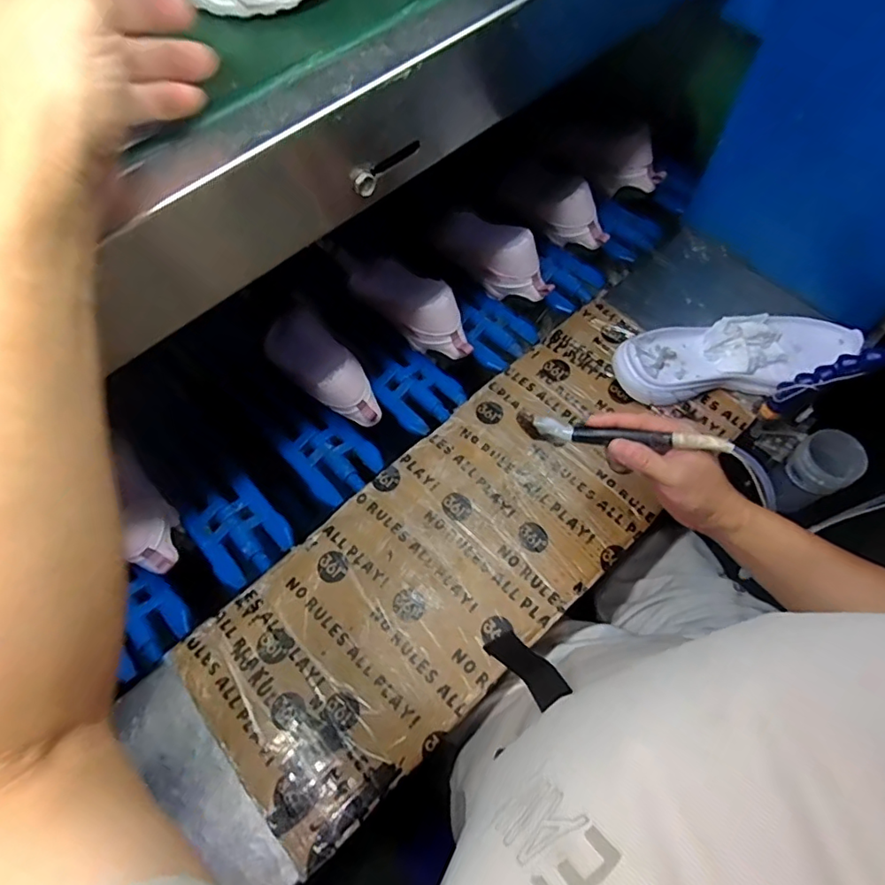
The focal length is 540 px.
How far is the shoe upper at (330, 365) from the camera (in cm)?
65.8
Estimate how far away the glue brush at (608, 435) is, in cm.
47.9
